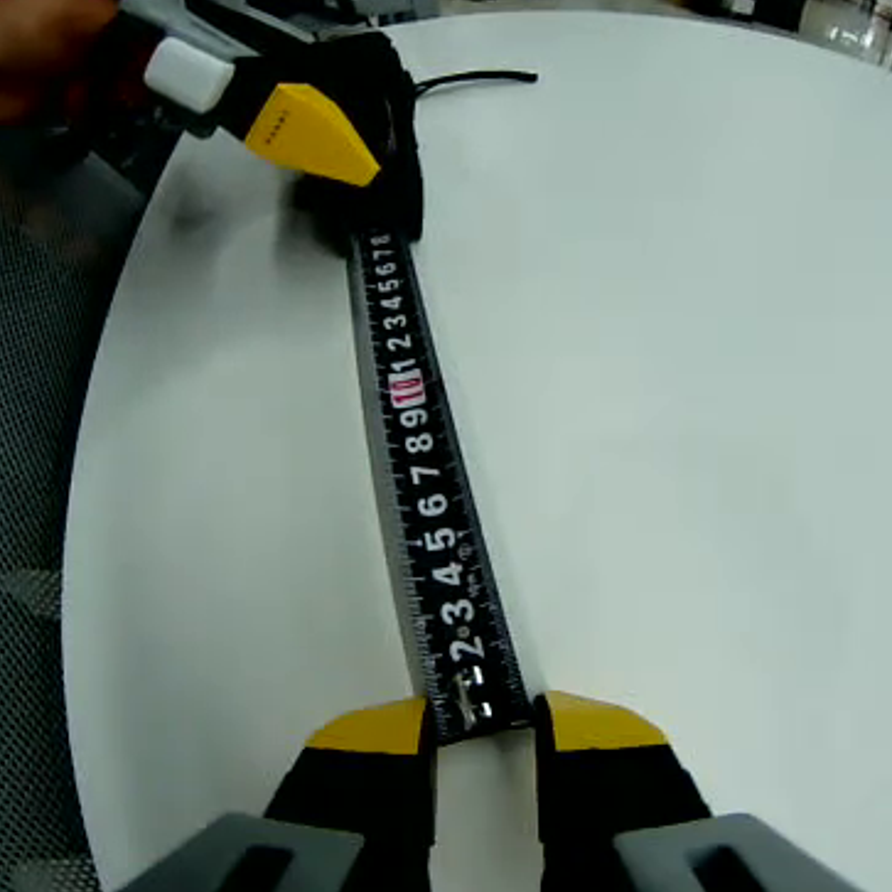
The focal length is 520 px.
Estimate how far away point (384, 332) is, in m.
0.176
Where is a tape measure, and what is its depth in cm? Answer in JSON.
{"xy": [446, 588], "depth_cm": 12.9}
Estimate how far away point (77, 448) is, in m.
0.166
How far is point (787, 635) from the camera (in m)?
0.133
